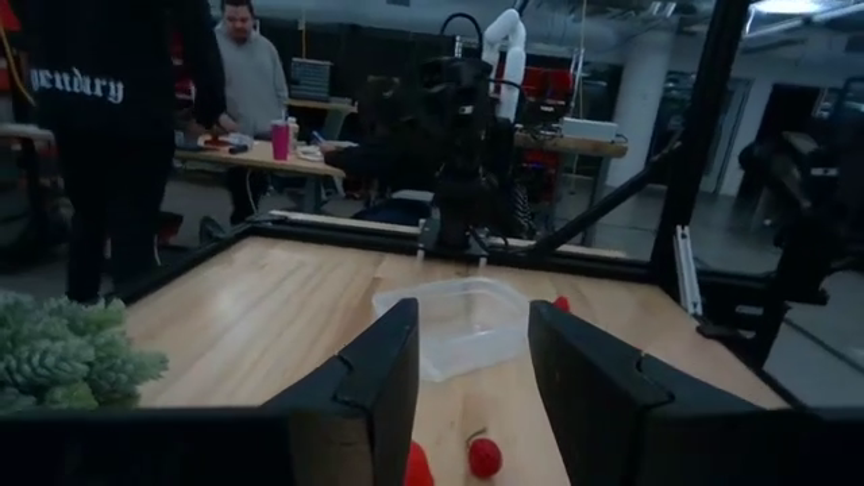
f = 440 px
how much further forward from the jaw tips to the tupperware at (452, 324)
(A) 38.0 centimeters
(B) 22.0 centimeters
A
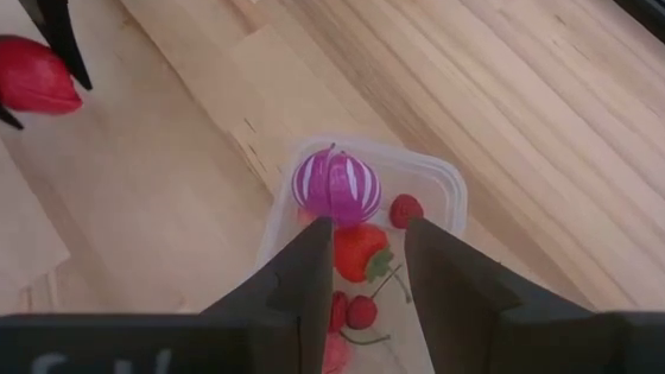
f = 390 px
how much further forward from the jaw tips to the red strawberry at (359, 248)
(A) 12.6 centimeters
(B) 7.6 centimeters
A
